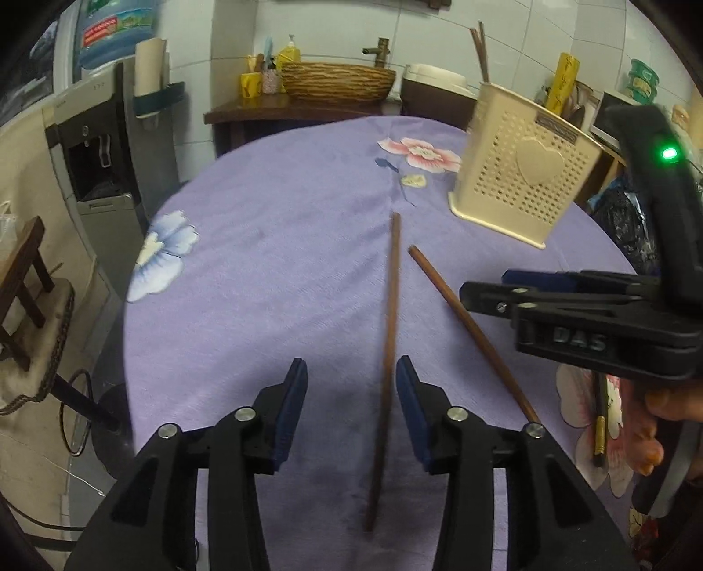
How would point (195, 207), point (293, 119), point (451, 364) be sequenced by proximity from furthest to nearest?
point (293, 119) > point (195, 207) > point (451, 364)

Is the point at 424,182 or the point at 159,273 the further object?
the point at 424,182

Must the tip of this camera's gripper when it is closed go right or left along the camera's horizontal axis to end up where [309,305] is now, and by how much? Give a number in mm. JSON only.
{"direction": "left", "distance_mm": 27}

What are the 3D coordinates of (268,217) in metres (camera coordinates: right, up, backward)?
(-0.075, 0.069, -0.226)

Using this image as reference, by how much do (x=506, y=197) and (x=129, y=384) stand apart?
362 mm

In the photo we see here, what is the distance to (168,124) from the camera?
0.598 m

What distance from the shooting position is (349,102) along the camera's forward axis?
65.5 cm

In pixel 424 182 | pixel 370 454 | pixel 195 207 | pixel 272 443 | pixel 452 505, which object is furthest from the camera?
pixel 424 182

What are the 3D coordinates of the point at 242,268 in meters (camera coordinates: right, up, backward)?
(-0.079, 0.020, -0.184)

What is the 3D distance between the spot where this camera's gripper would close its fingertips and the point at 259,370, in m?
0.052

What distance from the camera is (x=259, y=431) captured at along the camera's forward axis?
0.238 feet

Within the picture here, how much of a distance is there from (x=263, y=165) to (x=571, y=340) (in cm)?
34.6

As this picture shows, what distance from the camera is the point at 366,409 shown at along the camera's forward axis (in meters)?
0.132

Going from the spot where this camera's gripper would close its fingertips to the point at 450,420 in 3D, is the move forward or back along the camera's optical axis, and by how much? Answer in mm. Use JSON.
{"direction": "back", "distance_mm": 60}

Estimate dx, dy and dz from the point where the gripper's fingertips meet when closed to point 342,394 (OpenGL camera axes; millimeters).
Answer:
(-5, -18, -6)

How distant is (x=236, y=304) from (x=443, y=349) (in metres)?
0.136

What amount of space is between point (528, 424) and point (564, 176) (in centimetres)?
26.7

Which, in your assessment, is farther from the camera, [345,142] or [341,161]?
[345,142]

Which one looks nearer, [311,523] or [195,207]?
[311,523]

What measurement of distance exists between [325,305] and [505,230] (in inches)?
9.11

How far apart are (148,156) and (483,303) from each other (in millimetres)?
917

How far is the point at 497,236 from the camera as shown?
0.859ft

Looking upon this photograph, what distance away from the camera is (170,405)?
0.114 metres

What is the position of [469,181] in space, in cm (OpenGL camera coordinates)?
(12.2, 11.8, -24.4)

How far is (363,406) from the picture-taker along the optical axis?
0.437 ft

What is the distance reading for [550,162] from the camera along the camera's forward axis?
0.624 feet

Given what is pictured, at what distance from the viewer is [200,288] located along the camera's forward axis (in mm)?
166
